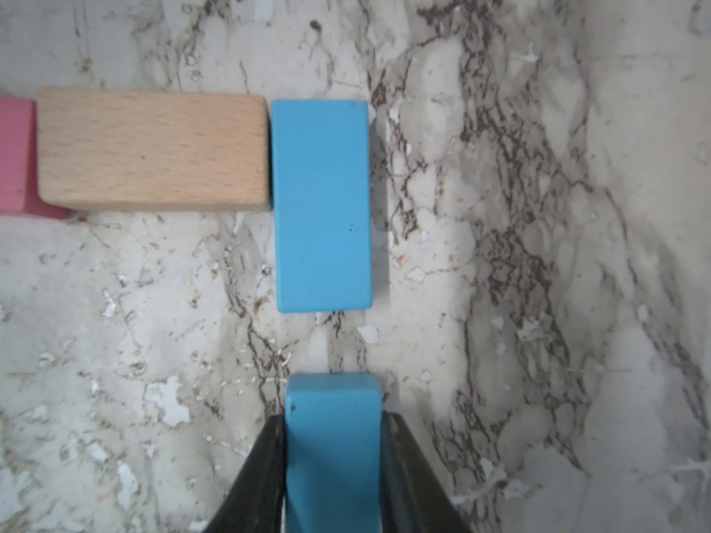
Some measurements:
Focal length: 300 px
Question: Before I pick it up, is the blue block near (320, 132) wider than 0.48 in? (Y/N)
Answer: Y

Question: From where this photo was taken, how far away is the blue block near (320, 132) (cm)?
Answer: Depth: 9 cm.

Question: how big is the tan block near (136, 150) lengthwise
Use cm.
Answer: My estimate is 6 cm.

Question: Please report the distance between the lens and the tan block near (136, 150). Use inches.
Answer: 3 in, roughly.

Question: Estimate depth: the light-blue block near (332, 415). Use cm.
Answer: Roughly 9 cm from the viewpoint.

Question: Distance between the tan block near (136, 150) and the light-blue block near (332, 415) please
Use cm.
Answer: Just about 9 cm.

